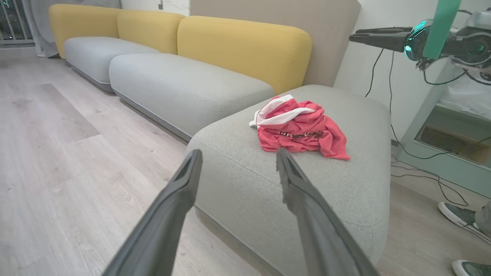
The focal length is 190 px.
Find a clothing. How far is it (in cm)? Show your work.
Position in the image: (303, 130)
Endpoints: (253, 120), (340, 129)
Size in pixels = √((340 - 253)² + (129 - 120)²) = 87 px
Physical size ≈ 22.7 cm
Depth = focal length · physical size / size in pixels = 190 · 22.7 / 87 = 49.6 cm
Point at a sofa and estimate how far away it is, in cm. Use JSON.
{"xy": [245, 49], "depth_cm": 132.5}
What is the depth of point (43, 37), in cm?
227.6
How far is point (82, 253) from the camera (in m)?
0.541
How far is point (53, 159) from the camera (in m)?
0.857
